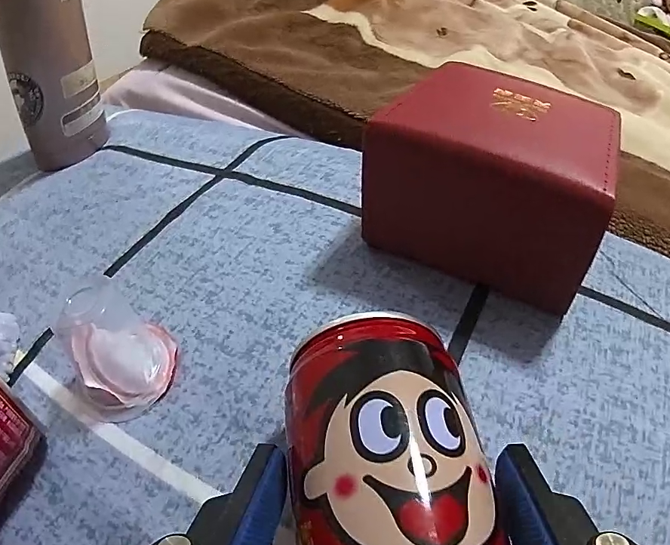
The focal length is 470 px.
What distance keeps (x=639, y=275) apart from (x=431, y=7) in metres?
0.69

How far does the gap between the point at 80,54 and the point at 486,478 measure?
0.34 meters

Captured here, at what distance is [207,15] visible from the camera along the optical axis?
1.906ft

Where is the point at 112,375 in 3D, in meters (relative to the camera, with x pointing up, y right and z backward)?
(-0.035, -0.083, -0.156)

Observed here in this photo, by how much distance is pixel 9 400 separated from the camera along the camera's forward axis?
0.12 meters

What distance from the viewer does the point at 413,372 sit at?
108 mm

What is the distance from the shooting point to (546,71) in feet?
2.04

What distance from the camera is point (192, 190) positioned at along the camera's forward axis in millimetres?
261

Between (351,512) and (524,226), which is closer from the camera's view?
(351,512)

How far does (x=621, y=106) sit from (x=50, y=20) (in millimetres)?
679

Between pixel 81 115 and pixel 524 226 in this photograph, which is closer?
pixel 524 226

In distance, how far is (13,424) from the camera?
0.379 ft

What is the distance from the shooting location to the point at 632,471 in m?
0.13

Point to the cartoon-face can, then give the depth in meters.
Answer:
(405, 497), 0.084 meters

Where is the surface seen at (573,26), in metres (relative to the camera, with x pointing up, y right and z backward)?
(0.680, 0.596, -0.993)

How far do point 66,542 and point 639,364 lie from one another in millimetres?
232

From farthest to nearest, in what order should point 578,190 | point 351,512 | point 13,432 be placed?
point 578,190, point 13,432, point 351,512

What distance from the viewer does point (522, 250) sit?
6.93 inches
